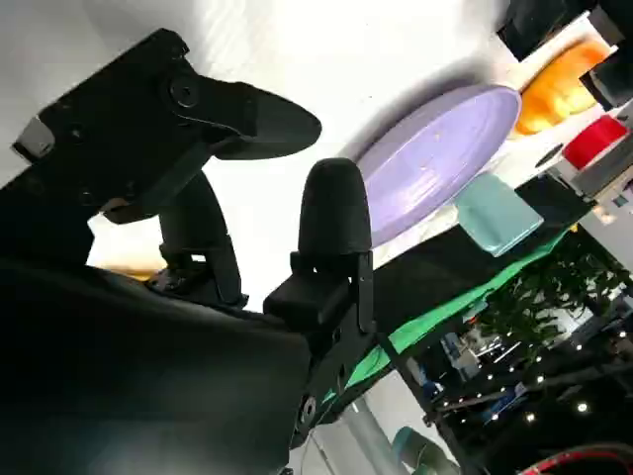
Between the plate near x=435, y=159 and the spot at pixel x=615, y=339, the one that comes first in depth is the plate near x=435, y=159.
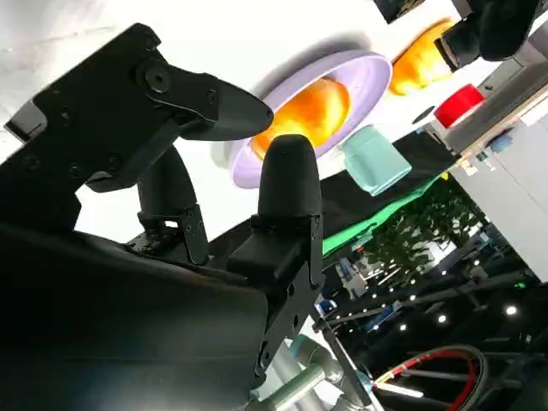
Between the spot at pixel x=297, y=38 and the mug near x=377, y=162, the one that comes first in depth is the spot at pixel x=297, y=38.
